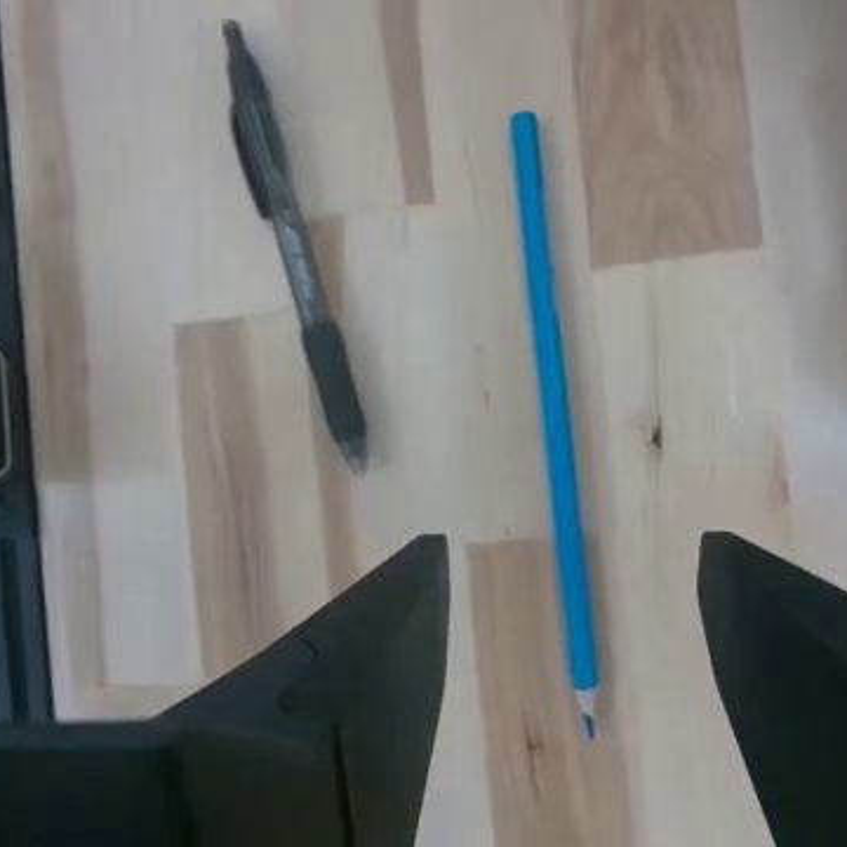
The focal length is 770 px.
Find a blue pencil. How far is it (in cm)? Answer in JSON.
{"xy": [523, 125], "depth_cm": 21.5}
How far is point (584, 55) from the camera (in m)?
0.22
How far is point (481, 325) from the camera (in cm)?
22.1
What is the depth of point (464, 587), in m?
0.22
